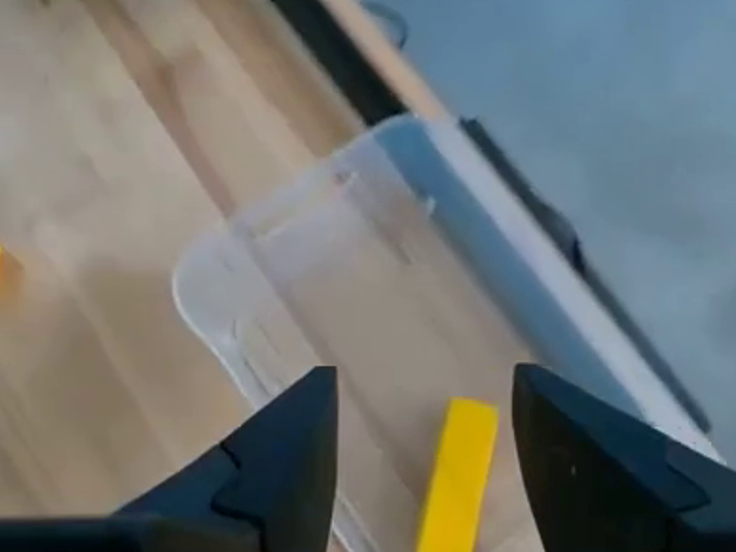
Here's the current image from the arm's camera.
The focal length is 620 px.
**How far from pixel (158, 50) is the yellow bar at (456, 482)?**
29.4 centimeters

**Distance of pixel (279, 467) from the lens?**
7.0 centimeters

**Which has the lower depth value, pixel (158, 50) or the yellow bar at (456, 482)?**
the yellow bar at (456, 482)

**Depth estimate for pixel (403, 420), please.**
31.2 centimeters

**Please report the distance between the lens and pixel (657, 304).**
125.3 centimeters

**what's the real distance pixel (387, 192) to pixel (69, 494)**
22.3 centimeters

